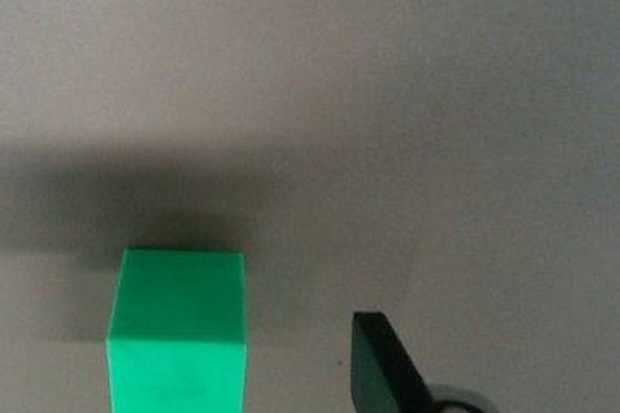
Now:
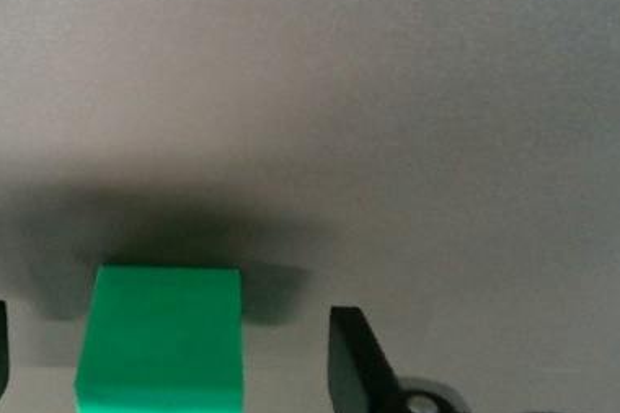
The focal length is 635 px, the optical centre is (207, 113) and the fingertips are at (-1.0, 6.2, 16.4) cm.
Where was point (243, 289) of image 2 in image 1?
[247, 261]
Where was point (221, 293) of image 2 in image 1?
[228, 270]
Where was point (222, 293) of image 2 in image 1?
[229, 270]
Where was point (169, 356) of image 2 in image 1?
[183, 314]
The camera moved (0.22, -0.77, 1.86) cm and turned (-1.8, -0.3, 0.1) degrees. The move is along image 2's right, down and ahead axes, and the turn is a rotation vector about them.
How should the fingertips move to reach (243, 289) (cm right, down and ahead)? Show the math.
In image 1: (247, 261)
Lens distortion: small
With the camera's turn undone = (247, 261) rotated by (1.8, 0.3, -0.1) degrees = (250, 240)
Parallax in y = 240 − 289 = -49 px
Pixels from centre = 240 − 113 = 127 px
Depth = (focal length × move down − pixels from centre × move ahead) / parallax = (635 × (-0.77) − 127 × 1.86) / (-49) = (-488.95 − 236.22) / (-49) = -725.17 / (-49) = 14.8 cm
Right of the camera = (x − centre x) × depth / focal length = (243 − 207) × 14.8 / 635 = 0.8 cm
Down from the camera = (y − centre y) × depth / focal length = (289 − 113) × 14.8 / 635 = 4.1 cm
Offset = (right, down, depth) − fingertips = (0.8, 4.1, 14.8) − (-1.0, 6.2, 16.4) = (1.8, -2.1, -1.6) cm
Between the fingers? no
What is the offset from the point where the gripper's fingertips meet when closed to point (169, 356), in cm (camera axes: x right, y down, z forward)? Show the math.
In image 1: (183, 314)
Lens distortion: small
With the camera's turn undone = (183, 314) rotated by (1.8, 0.3, -0.1) degrees = (187, 292)
Parallax in y = 292 − 356 = -64 px
Pixels from centre = 292 − 113 = 179 px
Depth = (focal length × move down − pixels from centre × move ahead) / parallax = (635 × (-0.77) − 179 × 1.86) / (-64) = (-488.95 − 332.94) / (-64) = -821.89 / (-64) = 12.8 cm
Right of the camera = (x − centre x) × depth / focal length = (169 − 207) × 12.8 / 635 = -0.8 cm
Down from the camera = (y − centre y) × depth / focal length = (356 − 113) × 12.8 / 635 = 4.9 cm
Offset = (right, down, depth) − fingertips = (-0.8, 4.9, 12.8) − (-1.0, 6.2, 16.4) = (0.2, -1.3, -3.6) cm
Between the fingers? maybe
